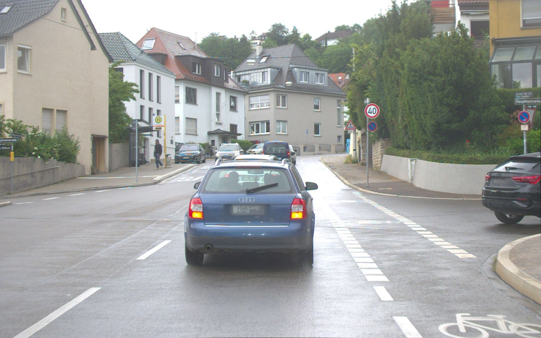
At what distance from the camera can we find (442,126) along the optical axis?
36.9 metres

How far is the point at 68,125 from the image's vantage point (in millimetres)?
51022

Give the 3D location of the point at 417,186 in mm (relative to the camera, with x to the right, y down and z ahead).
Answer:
(5855, 797, 37928)

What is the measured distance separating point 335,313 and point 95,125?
147ft

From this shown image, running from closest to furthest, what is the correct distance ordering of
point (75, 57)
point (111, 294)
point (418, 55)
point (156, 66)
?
point (111, 294)
point (418, 55)
point (75, 57)
point (156, 66)

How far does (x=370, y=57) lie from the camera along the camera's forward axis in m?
55.2

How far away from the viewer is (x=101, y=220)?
893 inches

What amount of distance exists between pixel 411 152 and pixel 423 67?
8275 mm

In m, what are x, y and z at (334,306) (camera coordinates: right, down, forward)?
(0.67, 1.43, 9.85)

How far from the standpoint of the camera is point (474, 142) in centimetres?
3694

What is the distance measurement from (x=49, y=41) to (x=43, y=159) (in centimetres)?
789

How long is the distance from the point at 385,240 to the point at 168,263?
203 inches

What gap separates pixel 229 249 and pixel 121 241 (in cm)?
579

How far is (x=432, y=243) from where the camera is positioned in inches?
658

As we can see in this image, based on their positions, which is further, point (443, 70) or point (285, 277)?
point (443, 70)

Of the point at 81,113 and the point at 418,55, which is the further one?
the point at 81,113

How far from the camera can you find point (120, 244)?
54.1 feet

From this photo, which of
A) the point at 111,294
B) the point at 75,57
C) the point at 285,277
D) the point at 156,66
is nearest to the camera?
the point at 111,294

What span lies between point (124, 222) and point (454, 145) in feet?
66.6

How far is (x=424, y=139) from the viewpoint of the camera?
42748 millimetres

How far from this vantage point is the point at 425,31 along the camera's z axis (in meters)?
45.5

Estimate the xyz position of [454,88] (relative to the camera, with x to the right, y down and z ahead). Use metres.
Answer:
(6.90, -2.83, 35.79)

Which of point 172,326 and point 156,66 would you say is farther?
point 156,66
